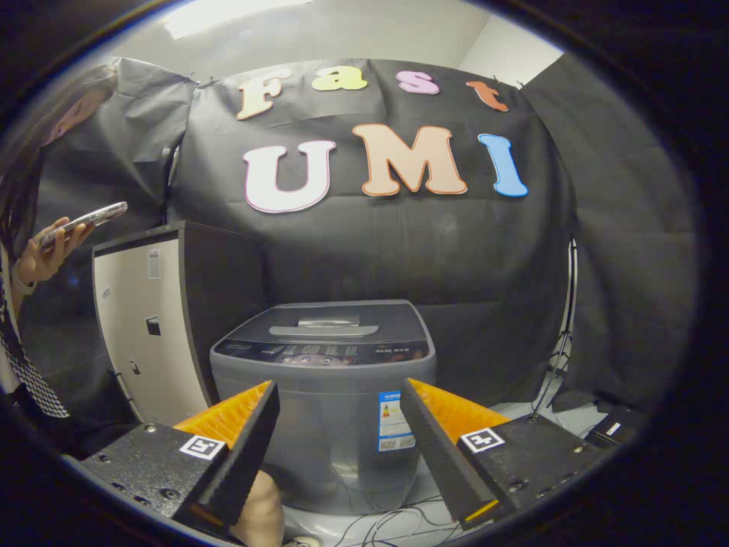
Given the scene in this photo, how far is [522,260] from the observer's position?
27.75 inches

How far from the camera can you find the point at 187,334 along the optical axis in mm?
304

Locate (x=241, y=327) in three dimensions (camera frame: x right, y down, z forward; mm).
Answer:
(-245, 122, 443)

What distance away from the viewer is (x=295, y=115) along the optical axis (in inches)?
27.39

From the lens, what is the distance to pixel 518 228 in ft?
2.34

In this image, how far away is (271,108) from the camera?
27.41 inches

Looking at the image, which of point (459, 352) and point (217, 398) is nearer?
point (217, 398)

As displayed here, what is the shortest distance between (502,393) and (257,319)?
0.87 m

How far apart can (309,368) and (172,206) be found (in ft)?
2.69

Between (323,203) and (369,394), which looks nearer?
(369,394)

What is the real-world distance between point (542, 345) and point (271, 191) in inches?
43.74

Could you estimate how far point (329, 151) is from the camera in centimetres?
69.5

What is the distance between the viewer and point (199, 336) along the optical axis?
1.054 ft

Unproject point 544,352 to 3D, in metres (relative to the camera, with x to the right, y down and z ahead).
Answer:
(0.692, 0.328, 0.716)

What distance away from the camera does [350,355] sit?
0.30m

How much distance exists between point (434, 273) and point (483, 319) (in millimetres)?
236

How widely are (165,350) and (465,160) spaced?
1.00m

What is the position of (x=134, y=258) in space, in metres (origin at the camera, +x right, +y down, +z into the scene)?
(-0.420, -0.038, 0.313)

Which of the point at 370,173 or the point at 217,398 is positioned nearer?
the point at 217,398

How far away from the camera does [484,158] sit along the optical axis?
28.39 inches

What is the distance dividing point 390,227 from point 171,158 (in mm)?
858
